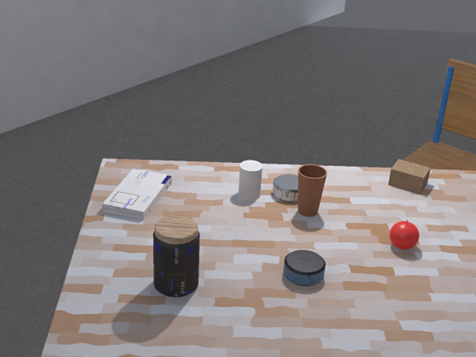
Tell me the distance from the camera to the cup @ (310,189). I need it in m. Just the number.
1.58
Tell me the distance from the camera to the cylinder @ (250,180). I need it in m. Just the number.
1.65
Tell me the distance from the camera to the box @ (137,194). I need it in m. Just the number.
1.63
